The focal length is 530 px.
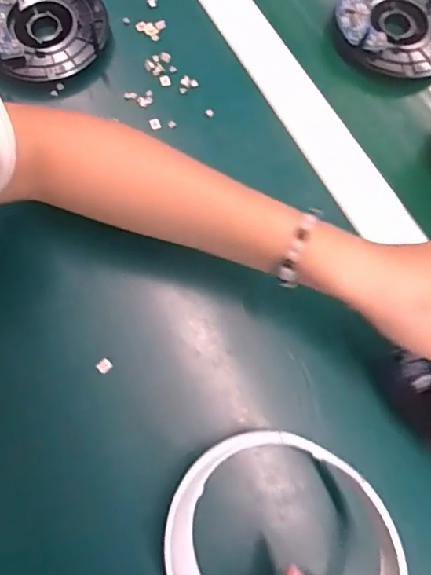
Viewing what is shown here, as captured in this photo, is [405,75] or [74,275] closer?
[74,275]

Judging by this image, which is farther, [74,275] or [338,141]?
[338,141]

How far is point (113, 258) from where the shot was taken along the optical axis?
13.96 inches

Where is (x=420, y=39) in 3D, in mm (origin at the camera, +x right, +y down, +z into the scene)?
(165, -204, 421)

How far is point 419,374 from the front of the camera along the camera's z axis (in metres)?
0.321

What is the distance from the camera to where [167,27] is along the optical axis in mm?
411

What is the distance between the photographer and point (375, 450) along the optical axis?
35.1 centimetres

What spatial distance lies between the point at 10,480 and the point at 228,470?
0.446 ft

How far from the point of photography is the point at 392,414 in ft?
1.153

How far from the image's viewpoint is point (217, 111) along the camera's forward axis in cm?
40.1

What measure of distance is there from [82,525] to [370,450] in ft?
0.588

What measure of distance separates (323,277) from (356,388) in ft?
0.355

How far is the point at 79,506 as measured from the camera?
35.1 cm

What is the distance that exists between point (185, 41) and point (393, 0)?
0.586 ft

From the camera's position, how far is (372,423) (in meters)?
0.354

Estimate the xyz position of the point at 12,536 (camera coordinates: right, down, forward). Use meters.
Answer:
(-0.125, 0.145, 0.342)

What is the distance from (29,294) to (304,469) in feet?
0.671

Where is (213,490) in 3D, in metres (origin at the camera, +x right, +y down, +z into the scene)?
(-0.004, 0.114, 0.342)

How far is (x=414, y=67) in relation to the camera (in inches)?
16.40

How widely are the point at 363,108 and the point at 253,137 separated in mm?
135

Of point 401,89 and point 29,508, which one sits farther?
point 401,89
